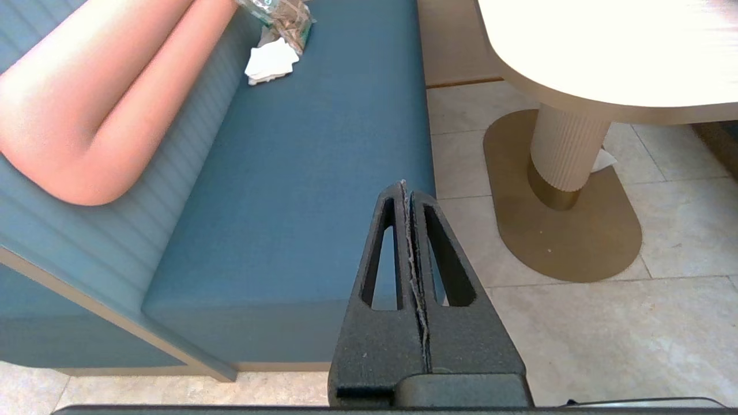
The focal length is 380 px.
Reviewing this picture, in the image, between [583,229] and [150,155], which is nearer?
[150,155]

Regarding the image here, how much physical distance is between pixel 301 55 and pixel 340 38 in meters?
0.130

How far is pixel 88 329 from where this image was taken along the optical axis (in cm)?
75.9

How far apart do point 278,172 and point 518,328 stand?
0.695m

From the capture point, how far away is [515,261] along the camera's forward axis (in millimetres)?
1045

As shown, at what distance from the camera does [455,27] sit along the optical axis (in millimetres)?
1441

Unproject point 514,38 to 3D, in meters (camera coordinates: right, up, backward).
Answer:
(0.176, 0.211, -0.453)

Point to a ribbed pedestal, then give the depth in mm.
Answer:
[568, 146], 959 mm

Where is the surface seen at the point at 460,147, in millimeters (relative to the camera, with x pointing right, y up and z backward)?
(328, 235, -1352)

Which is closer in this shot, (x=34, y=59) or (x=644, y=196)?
(x=34, y=59)

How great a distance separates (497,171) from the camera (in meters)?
1.255

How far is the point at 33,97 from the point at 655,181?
1.468 m

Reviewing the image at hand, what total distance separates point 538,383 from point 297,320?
1.890 feet

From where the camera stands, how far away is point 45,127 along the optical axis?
1.757 feet

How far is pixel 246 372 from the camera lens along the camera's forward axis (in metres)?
0.982

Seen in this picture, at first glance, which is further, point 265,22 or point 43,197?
point 265,22

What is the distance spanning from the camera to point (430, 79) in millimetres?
1636

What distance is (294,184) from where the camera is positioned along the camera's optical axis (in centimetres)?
79.5
